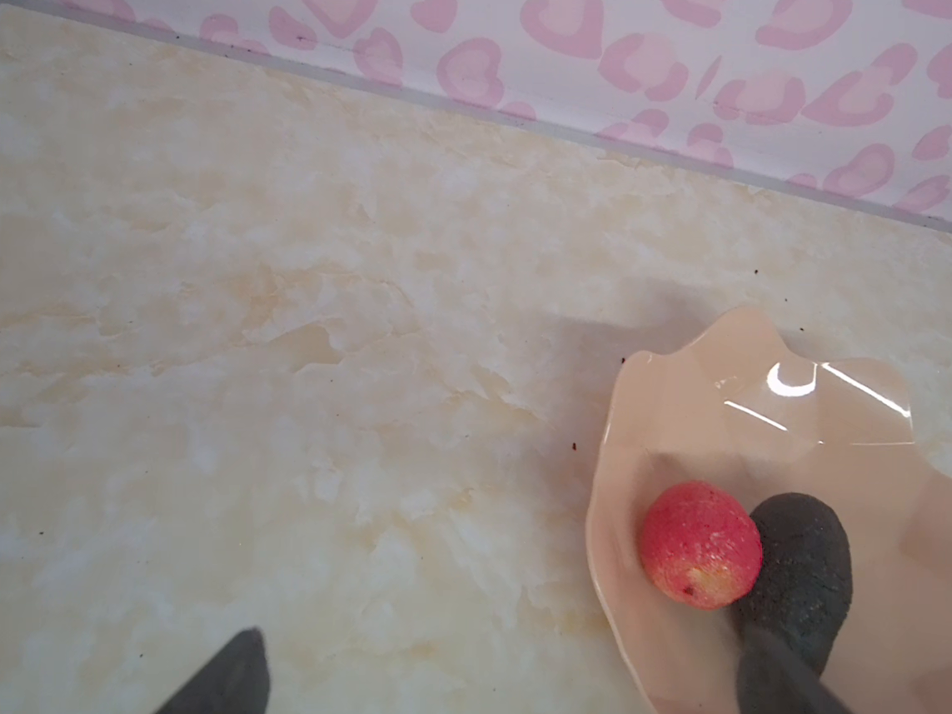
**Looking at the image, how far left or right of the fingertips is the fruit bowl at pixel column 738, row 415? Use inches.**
Laterally, the fruit bowl at pixel column 738, row 415 lies away from the gripper tips by 6.0 inches right.

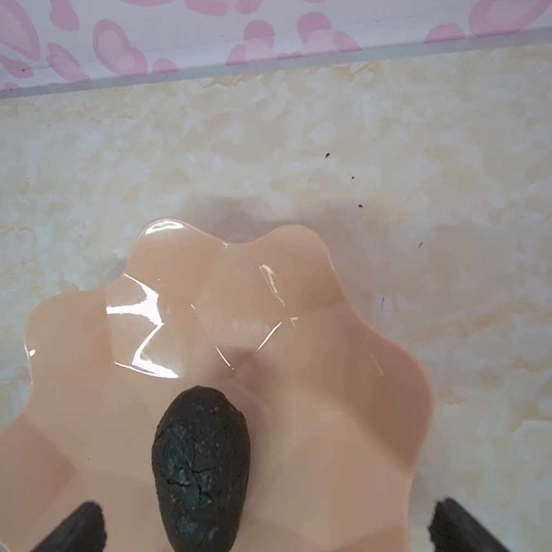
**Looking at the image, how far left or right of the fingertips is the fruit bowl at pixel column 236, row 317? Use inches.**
Laterally, the fruit bowl at pixel column 236, row 317 lies away from the gripper tips by 0.6 inches left.

